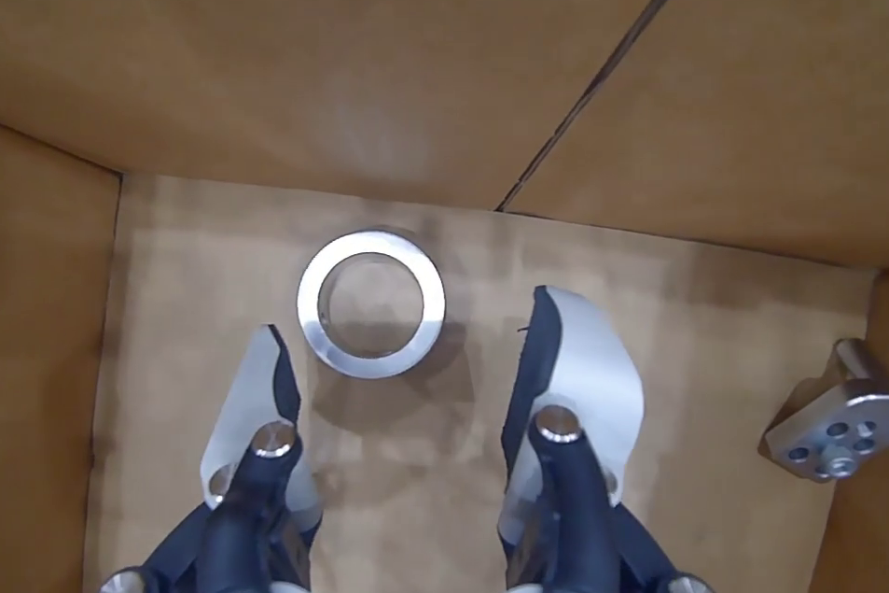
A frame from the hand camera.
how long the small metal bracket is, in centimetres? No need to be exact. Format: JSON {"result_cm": 5}
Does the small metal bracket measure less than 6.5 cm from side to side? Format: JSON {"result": true}
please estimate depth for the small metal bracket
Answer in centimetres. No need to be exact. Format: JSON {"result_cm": 14}
